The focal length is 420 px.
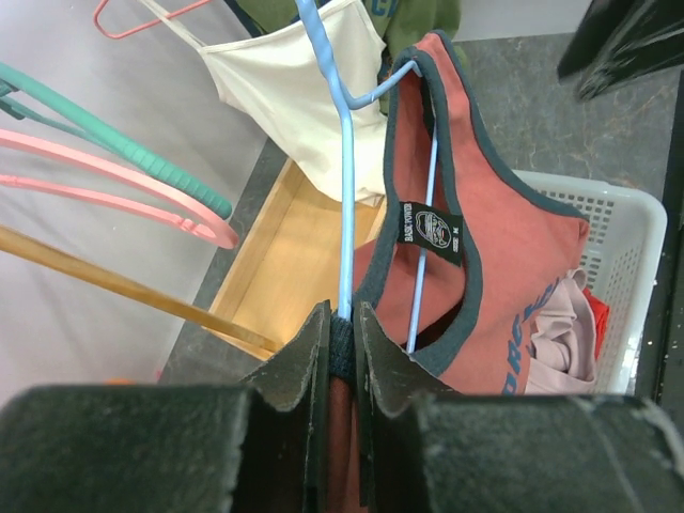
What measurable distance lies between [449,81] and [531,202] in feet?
0.413

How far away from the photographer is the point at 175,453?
3.1 centimetres

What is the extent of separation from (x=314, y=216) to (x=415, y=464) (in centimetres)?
72.7

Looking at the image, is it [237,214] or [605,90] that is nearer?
[605,90]

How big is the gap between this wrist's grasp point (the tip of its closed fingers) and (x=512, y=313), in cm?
19.4

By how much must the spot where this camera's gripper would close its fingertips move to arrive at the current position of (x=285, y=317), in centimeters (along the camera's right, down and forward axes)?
(-10.1, 8.1, 54.2)

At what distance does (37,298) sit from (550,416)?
71.3 centimetres

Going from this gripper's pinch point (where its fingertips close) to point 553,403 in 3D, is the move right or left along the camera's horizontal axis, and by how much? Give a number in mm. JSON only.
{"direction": "right", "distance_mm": 18}

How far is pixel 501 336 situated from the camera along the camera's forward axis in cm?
29.0

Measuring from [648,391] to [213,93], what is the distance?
2.643 ft

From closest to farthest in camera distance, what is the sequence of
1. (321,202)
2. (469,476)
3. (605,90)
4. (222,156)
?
(469,476), (605,90), (321,202), (222,156)

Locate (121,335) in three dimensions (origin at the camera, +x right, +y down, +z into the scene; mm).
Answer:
(-381, 130, 698)

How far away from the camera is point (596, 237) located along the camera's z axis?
523mm

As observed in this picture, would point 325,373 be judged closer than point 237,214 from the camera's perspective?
Yes

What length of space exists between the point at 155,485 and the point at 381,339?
79 millimetres

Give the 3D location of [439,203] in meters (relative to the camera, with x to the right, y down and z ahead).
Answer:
(0.062, -0.037, 0.284)

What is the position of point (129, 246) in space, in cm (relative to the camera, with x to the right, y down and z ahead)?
(-35.9, -1.8, 68.5)

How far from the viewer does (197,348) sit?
74.8cm

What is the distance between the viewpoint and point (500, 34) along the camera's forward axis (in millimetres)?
754

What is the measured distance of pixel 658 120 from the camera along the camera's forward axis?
22.85 inches

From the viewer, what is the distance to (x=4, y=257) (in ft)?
1.782

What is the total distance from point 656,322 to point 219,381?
636 mm

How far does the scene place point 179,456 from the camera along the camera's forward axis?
3.1cm

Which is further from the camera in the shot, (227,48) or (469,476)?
(227,48)

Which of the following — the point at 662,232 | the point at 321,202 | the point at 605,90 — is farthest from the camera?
the point at 321,202

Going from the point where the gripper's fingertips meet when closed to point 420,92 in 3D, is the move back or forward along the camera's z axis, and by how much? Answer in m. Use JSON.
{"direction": "forward", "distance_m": 0.128}

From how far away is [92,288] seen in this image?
64.6cm
